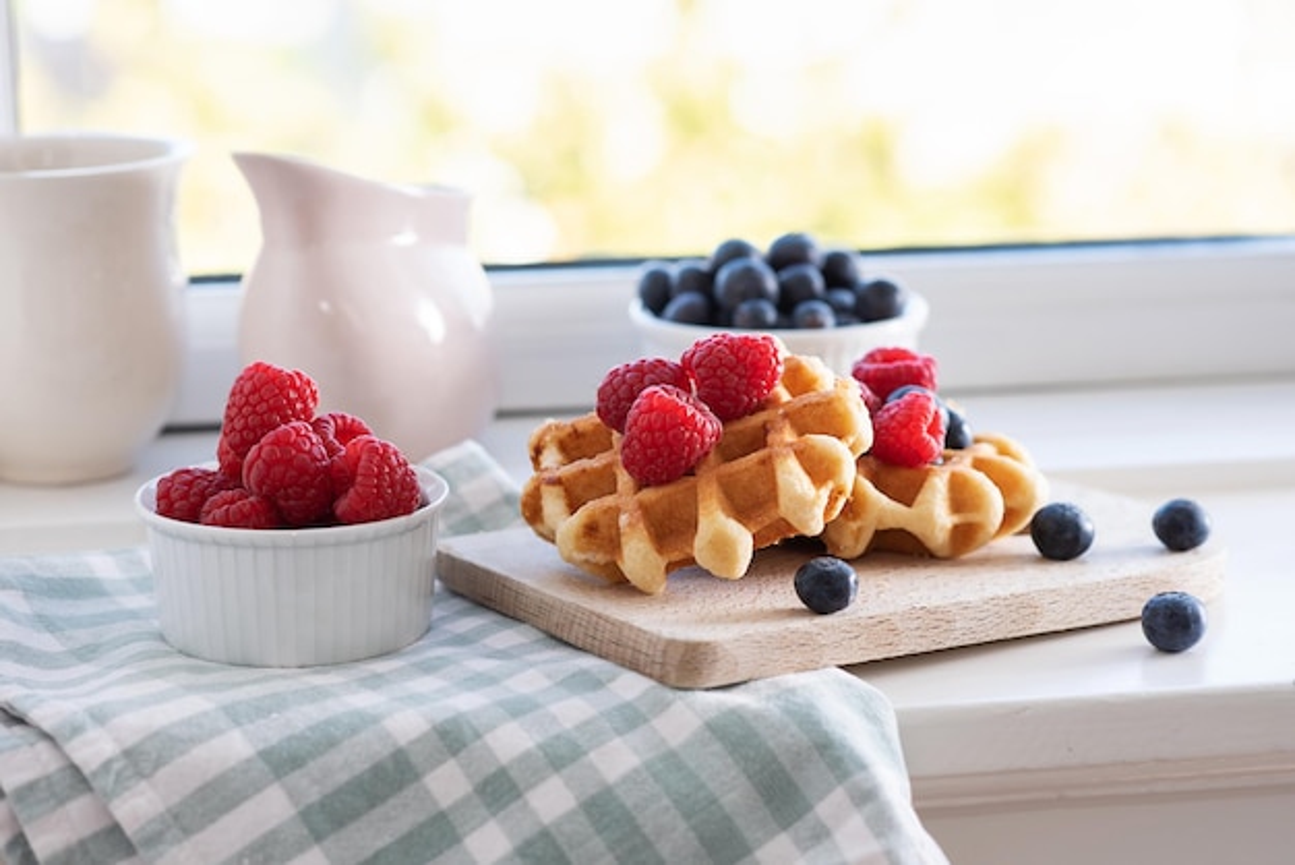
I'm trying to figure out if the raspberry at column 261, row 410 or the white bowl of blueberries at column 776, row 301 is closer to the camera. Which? the raspberry
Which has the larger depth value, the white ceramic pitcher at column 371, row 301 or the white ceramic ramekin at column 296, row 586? the white ceramic pitcher
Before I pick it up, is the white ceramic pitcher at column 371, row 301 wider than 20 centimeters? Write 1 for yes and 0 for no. 0
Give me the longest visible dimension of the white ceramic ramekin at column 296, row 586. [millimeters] roughly 75 millimeters
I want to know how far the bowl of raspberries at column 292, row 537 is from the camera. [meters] roughly 0.805 meters
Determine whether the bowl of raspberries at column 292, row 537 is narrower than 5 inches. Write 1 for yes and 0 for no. 1
